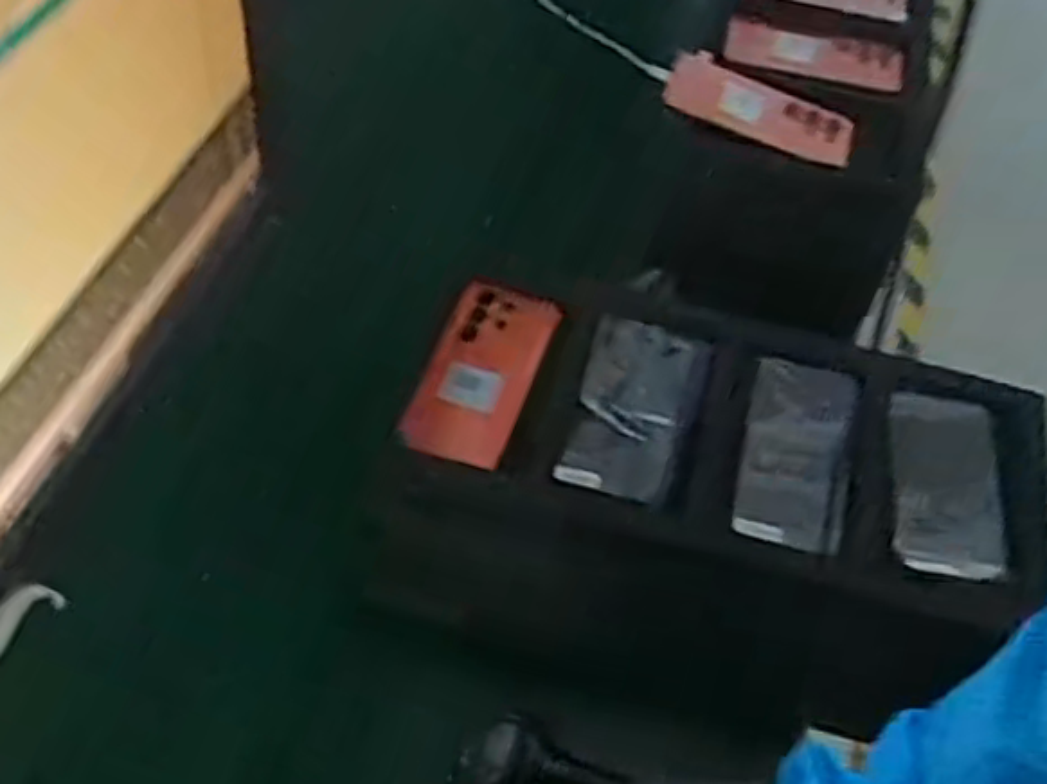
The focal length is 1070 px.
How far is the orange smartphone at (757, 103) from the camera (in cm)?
88.6
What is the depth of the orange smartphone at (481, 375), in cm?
80.3
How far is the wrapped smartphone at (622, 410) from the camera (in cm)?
77.9
